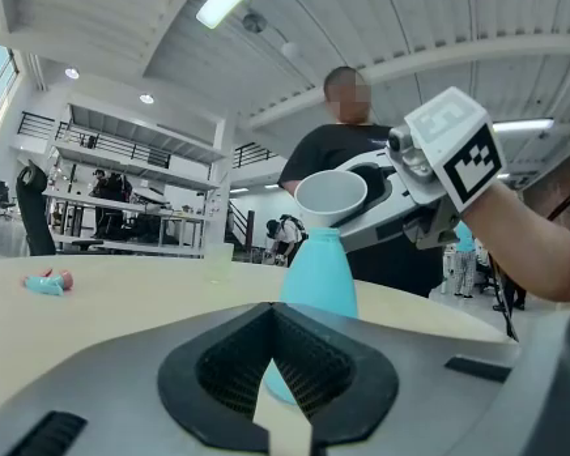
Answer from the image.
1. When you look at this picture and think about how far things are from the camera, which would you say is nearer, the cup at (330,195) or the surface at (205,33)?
The cup at (330,195) is nearer the lens.
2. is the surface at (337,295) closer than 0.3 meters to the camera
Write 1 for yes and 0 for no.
1
